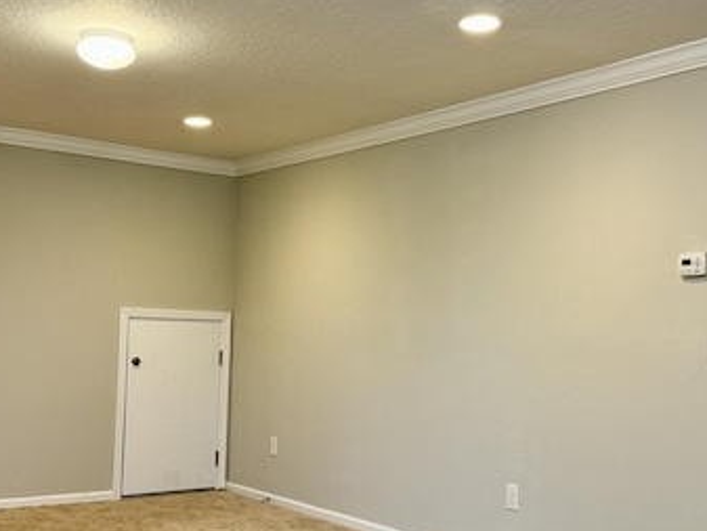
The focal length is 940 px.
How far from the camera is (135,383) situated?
6.34 metres

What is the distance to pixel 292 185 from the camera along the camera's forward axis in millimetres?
6279

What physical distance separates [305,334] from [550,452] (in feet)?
7.22

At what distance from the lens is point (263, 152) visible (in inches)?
252

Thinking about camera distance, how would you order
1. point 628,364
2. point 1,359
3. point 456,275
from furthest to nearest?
1. point 1,359
2. point 456,275
3. point 628,364

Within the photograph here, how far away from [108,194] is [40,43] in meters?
2.29

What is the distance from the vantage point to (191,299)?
261 inches

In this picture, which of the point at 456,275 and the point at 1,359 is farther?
the point at 1,359

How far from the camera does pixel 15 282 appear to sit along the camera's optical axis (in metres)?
5.93

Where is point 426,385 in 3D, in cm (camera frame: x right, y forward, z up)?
(40, 504, -65)

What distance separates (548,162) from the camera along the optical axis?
4.45 m

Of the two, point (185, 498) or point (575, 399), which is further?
point (185, 498)

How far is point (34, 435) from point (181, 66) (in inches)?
110

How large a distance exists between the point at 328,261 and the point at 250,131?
0.92m

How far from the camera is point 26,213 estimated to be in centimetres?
599

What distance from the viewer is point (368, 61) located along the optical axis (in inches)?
164

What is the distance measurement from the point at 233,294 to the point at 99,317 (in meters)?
1.01

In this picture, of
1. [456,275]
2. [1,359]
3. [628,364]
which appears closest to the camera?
[628,364]

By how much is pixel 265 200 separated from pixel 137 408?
5.45 feet

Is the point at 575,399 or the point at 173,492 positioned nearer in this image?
the point at 575,399

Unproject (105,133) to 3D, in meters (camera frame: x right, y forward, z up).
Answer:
(-1.54, 5.95, 0.81)

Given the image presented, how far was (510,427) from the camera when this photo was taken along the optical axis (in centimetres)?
450

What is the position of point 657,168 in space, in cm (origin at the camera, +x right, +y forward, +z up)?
(128, 394, 40)
